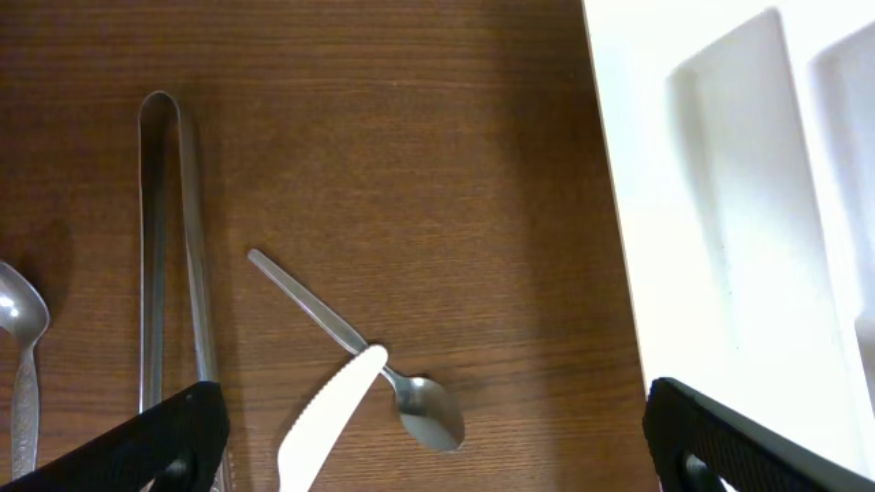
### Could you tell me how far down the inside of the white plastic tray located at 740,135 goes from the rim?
2 inches

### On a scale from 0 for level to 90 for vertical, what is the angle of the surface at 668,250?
1 degree

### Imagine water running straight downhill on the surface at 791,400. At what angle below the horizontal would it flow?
81 degrees

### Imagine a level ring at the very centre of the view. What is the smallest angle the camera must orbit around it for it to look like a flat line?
84 degrees

